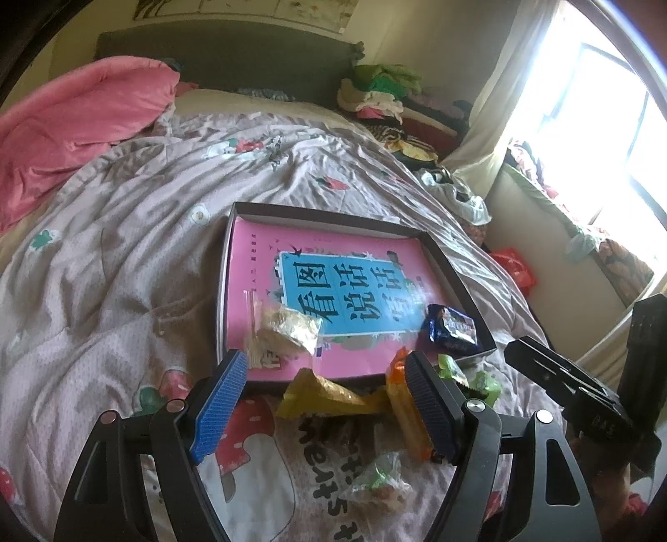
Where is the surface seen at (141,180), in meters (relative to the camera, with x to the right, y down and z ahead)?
(-0.296, -0.167, 0.303)

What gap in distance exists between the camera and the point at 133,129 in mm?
442

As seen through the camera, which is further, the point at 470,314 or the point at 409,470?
the point at 470,314

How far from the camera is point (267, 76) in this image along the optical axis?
1368 mm

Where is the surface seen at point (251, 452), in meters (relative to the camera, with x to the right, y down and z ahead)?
(-0.055, 0.118, 0.149)

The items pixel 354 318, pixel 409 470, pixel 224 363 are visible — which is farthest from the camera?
pixel 354 318

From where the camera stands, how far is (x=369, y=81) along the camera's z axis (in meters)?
1.309

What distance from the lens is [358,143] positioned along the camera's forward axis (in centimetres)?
80.4

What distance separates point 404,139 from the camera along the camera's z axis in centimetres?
144.8

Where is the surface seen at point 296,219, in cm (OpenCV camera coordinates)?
(-4.2, -8.9, 33.5)

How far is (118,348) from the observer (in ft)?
0.501

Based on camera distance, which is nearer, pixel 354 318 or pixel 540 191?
pixel 354 318

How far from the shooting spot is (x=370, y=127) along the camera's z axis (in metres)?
1.383

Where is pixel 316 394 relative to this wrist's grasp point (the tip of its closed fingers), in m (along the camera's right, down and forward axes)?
(-0.007, 0.034, 0.023)

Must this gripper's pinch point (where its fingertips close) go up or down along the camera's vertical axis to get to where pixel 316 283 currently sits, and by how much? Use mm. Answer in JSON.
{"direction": "up", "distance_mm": 37}

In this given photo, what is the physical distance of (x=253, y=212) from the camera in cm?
31.2

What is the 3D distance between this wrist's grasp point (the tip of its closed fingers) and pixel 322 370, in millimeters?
92

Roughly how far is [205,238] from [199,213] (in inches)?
1.73

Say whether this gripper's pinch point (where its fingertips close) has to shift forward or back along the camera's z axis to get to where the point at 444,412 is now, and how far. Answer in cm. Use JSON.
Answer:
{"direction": "back", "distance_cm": 5.8}

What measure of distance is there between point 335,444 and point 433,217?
0.530 metres

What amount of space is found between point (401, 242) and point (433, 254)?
0.180 ft

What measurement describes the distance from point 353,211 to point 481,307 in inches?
10.78

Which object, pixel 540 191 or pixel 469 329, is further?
pixel 540 191

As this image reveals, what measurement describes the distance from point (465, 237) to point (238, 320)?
0.518 metres

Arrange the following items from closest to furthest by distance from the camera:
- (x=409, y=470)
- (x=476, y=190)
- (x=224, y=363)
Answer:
1. (x=224, y=363)
2. (x=409, y=470)
3. (x=476, y=190)

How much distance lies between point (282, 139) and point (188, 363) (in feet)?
1.966

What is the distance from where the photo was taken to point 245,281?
0.253m
